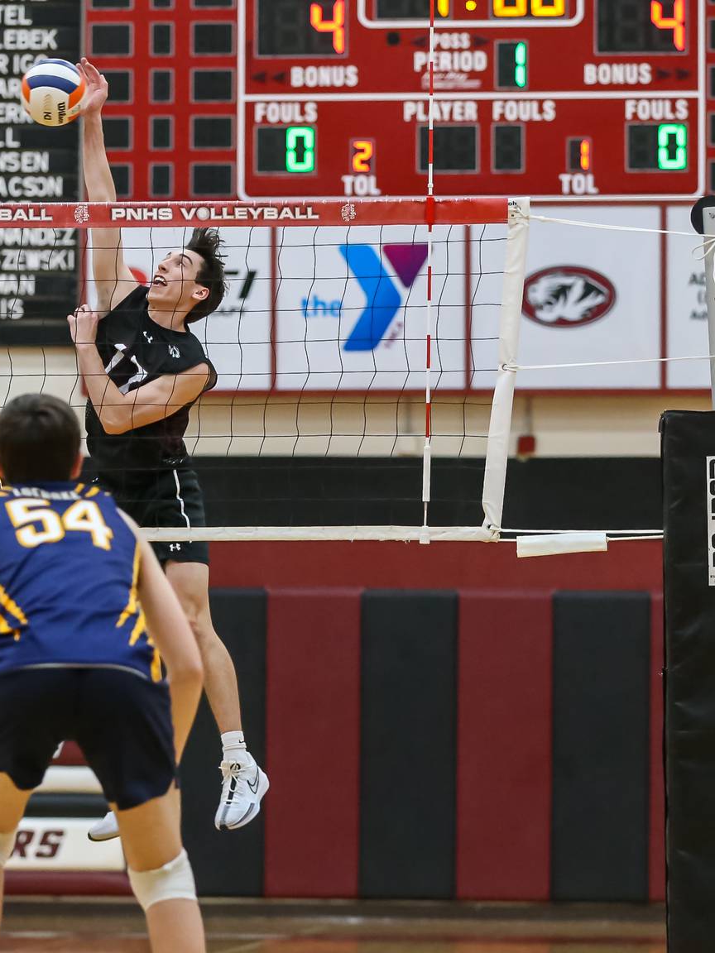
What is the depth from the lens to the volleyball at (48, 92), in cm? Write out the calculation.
Edges: (52, 58), (52, 126)
Physical size across the line of sight: about 24.8 cm
Size in the image = 126 - 58 = 68 px
Focal length: about 3250 px
Depth = focal length * physical size / size in the image = 3250 * 24.8 / 68 = 1185.3 cm
